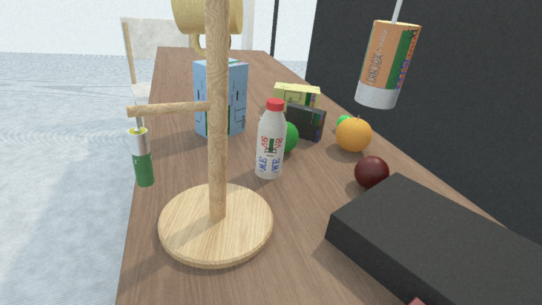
Comparing the box seen at (306, 121) and the ball seen at (371, 171), the smaller distance from the camera belongs to the ball.
From the viewpoint of this photo, the bottle seen at (271, 140) is 462 millimetres away.
The spot at pixel (349, 135) has a depth from the camera of 583 millimetres.
Relative to the camera, the spot at pixel (429, 181) sits at a depth of 548 millimetres.
distance from the spot at pixel (38, 278) to the spot at pixel (485, 241) is roughly 1440 millimetres
The nearer to the camera, of the spot at pixel (229, 158) and the spot at pixel (312, 103), is the spot at pixel (229, 158).
